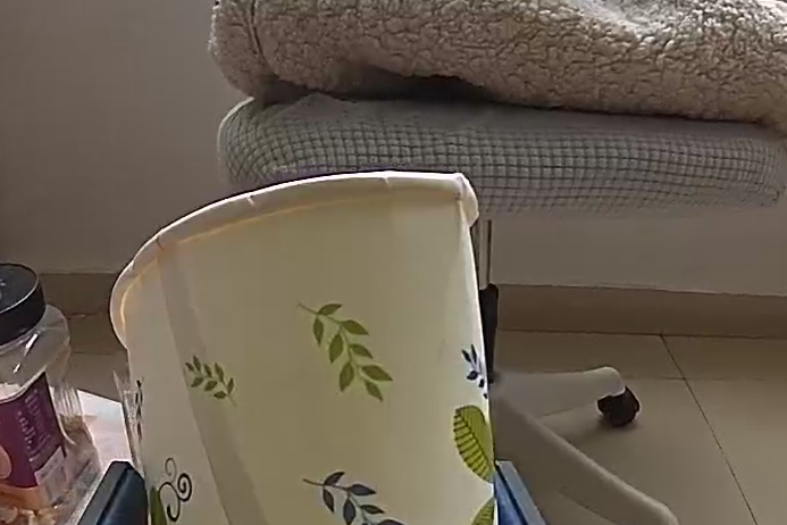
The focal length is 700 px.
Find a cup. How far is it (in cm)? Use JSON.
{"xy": [300, 328], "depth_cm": 9.3}
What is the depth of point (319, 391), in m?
0.092
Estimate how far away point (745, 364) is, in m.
1.107
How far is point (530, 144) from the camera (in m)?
0.436
